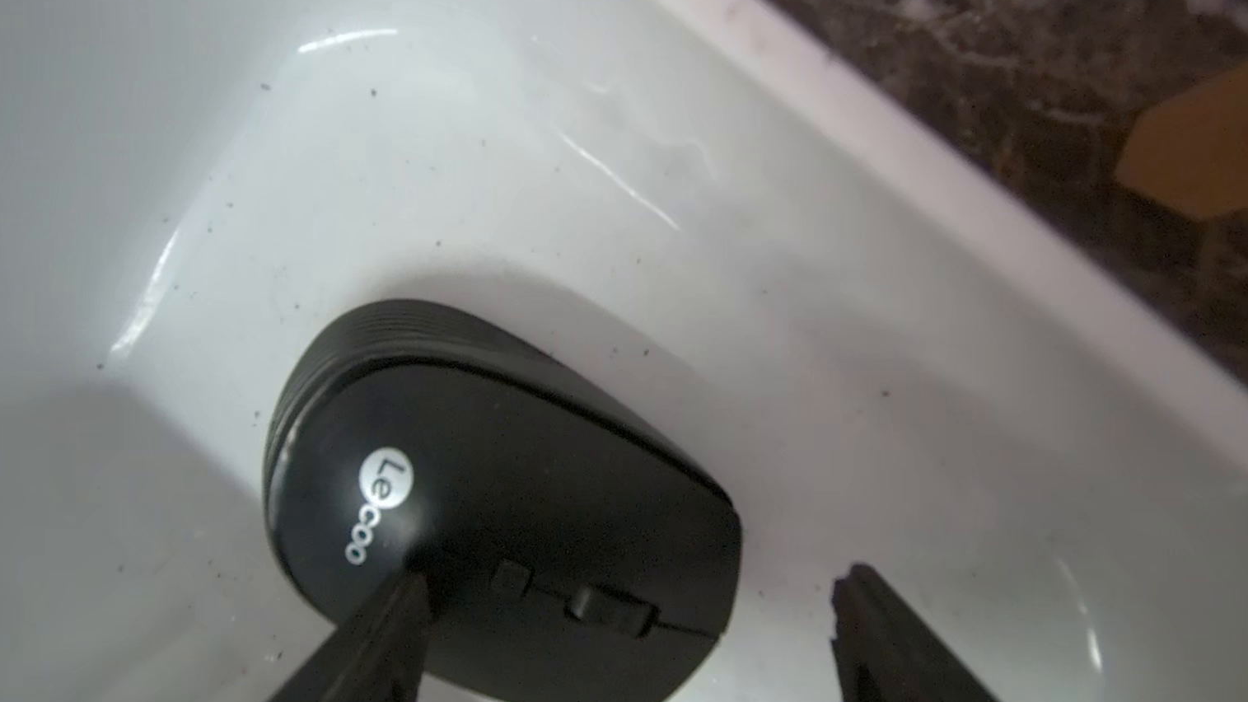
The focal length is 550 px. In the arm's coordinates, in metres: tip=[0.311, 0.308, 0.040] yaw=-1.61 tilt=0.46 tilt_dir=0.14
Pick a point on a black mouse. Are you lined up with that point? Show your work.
Black mouse: at (456, 465)
Going straight down, the gripper lands at: (630, 580)
Error right in the picture ≈ -0.031 m
Error up in the picture ≈ 0.021 m
Picture right, in the arm's axes = (cos(yaw), sin(yaw)) = (cos(-1.61), sin(-1.61)) = (-0.039, -0.999)
Picture up, in the arm's axes = (-sin(yaw), cos(yaw)) = (0.999, -0.039)
Move = error right × picture right + error up × picture up = -0.031 × (-0.039, -0.999) + 0.021 × (0.999, -0.039) = (0.022, 0.030) m
Target = tip + move = (0.311, 0.308) + (0.022, 0.030) = (0.333, 0.338) m
Distance to move = √(0.022² + 0.030²) = 0.037 m
Lined up (within 0.02 m)? 0.037 ≥ 0.02, so no
